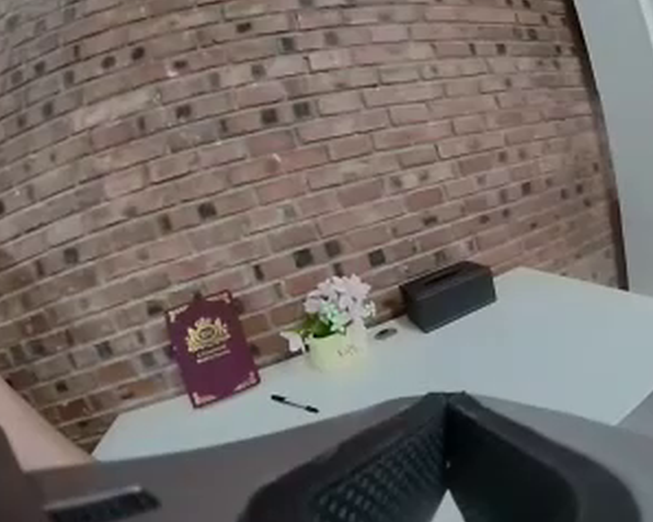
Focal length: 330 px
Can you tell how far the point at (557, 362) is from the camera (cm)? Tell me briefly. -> Approximately 44.2 cm.
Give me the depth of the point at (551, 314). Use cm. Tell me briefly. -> Looks like 58.2 cm.
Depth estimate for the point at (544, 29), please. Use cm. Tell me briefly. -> Roughly 82.3 cm from the viewpoint.
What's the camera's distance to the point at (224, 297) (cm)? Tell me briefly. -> 79.5 cm or so.
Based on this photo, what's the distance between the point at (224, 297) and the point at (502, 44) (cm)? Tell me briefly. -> Close to 108.8 cm.
